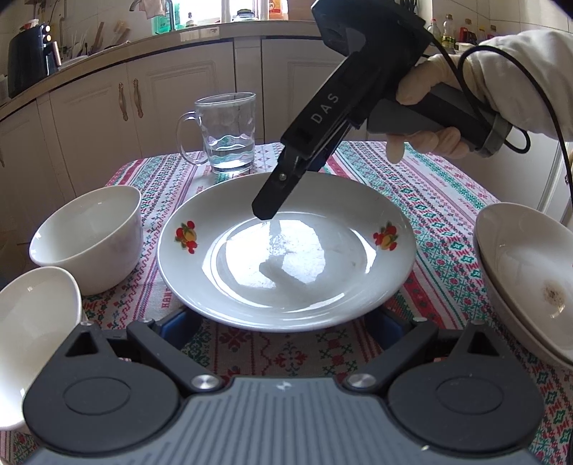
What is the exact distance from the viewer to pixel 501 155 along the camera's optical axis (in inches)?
24.88

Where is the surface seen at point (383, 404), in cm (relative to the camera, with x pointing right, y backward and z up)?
(2.3, -5.0, -3.8)

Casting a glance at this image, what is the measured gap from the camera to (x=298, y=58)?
2.358 ft

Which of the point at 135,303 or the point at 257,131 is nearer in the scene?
the point at 135,303

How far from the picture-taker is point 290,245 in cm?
19.8

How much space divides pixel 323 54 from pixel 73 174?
106.0 centimetres

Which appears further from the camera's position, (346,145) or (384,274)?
(346,145)

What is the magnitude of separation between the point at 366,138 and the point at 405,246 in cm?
87.7

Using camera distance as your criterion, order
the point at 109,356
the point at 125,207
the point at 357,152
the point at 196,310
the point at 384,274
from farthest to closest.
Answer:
the point at 357,152 > the point at 125,207 > the point at 384,274 > the point at 196,310 > the point at 109,356

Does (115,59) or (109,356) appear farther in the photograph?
(115,59)

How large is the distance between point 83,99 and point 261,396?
108.7 centimetres

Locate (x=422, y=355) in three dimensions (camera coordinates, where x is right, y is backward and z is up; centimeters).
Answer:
(4.5, -7.3, -3.8)

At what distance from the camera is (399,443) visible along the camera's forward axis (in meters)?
0.038

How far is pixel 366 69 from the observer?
0.128 m

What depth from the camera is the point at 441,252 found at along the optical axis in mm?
201

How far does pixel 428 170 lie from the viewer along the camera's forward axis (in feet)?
1.141

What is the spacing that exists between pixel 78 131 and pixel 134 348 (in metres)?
1.073

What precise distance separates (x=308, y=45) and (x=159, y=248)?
0.848 metres

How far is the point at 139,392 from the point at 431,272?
20.3cm

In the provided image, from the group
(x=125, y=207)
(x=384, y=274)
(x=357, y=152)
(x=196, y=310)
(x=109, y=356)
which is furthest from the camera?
(x=357, y=152)

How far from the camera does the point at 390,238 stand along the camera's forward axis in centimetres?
17.8

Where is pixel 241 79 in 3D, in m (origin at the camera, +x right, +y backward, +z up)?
(-0.138, -0.745, 0.522)

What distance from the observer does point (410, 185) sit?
0.988 ft
